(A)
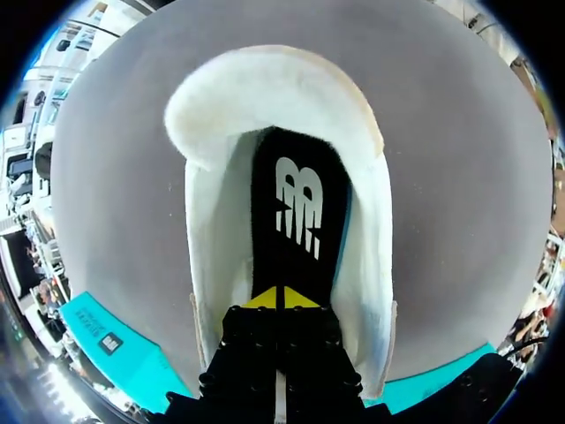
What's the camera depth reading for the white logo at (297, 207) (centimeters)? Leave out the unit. 10.7
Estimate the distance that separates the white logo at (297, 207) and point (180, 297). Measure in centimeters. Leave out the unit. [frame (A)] 19.2
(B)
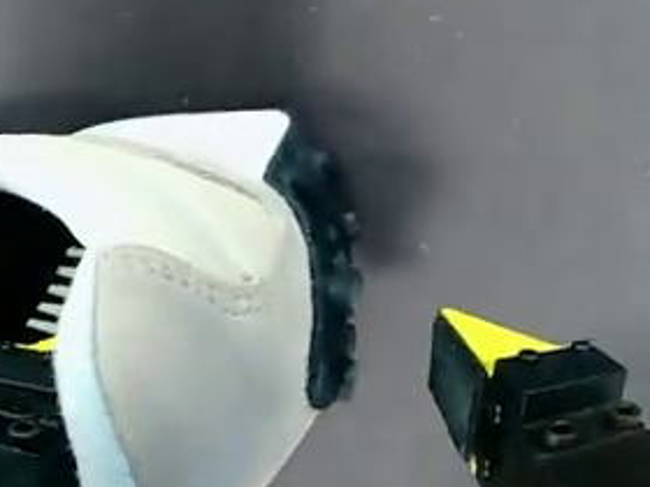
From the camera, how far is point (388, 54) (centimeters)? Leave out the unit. 15.1
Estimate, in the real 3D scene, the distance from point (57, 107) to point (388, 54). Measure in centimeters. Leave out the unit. 12.0
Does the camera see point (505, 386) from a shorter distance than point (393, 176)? Yes.
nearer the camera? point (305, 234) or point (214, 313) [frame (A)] point (214, 313)
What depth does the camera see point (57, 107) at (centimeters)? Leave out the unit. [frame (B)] 15.5
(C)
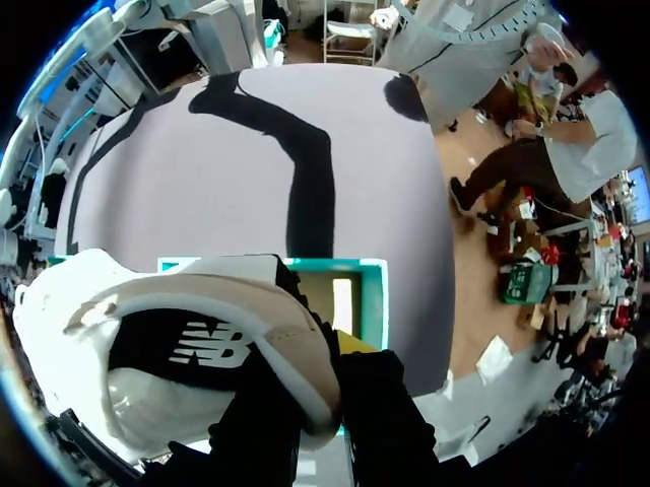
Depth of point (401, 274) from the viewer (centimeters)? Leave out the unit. 44.1
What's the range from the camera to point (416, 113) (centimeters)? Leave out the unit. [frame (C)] 50.0
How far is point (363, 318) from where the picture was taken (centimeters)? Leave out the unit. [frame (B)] 17.3
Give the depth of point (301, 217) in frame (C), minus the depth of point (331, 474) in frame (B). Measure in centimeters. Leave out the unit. 25.6
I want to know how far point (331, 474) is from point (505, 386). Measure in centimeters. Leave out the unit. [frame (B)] 13.4
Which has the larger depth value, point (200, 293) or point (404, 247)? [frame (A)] point (404, 247)
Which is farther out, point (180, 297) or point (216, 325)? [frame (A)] point (180, 297)
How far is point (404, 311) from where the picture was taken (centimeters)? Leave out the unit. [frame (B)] 17.2
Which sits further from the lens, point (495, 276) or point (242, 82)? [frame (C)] point (495, 276)
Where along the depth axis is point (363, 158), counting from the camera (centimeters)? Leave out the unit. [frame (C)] 47.1
